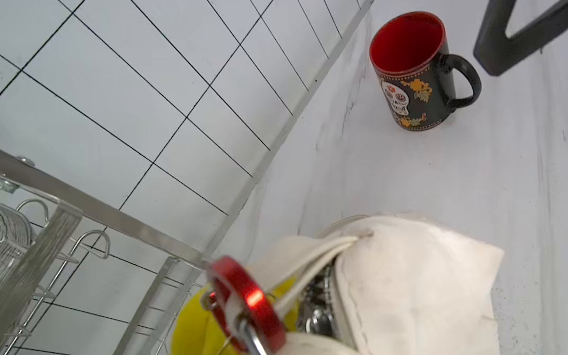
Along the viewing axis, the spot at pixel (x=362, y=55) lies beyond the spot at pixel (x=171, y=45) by 106 mm.
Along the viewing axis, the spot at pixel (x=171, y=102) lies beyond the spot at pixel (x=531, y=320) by 231 mm.
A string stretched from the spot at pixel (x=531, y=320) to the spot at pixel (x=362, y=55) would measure 482 mm.
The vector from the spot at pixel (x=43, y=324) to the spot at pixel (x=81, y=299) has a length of 42 mm.
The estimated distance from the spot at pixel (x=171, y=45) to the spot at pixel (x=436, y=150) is 370 mm.
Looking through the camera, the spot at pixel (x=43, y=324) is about 483 mm away.
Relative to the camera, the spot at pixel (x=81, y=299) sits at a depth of 510 mm.
